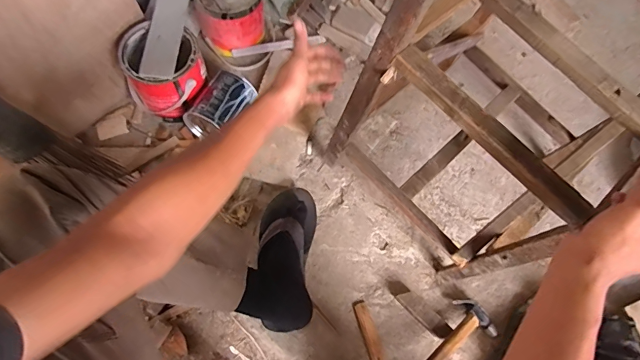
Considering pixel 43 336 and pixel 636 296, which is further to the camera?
pixel 636 296

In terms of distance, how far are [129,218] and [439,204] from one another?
0.68 metres

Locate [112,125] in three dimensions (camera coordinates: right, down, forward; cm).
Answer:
(-45.3, -11.8, 87.6)

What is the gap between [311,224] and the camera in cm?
79.5

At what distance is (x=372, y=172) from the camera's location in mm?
749

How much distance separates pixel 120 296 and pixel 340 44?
80.9cm

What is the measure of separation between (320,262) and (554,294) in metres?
0.50

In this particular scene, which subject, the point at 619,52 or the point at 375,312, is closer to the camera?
the point at 375,312

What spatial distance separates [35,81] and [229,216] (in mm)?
430

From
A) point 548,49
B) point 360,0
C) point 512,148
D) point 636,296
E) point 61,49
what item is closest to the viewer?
point 512,148

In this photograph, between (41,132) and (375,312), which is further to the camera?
(375,312)

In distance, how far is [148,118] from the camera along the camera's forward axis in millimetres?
916

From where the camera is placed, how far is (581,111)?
0.99m

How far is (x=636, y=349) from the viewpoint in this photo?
29.42 inches

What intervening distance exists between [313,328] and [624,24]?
1149mm

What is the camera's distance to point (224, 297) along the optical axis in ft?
2.05

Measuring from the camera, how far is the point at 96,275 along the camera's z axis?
305 millimetres

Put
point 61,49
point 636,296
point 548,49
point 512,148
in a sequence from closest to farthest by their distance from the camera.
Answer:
point 512,148, point 548,49, point 61,49, point 636,296

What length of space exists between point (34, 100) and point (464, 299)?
0.91 m

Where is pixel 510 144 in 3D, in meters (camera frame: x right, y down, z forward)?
(0.217, -0.041, 0.462)

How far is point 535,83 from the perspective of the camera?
101.3cm

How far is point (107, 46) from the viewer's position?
2.618ft

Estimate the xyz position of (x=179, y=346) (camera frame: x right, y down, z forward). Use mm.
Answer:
(-270, 318, 769)
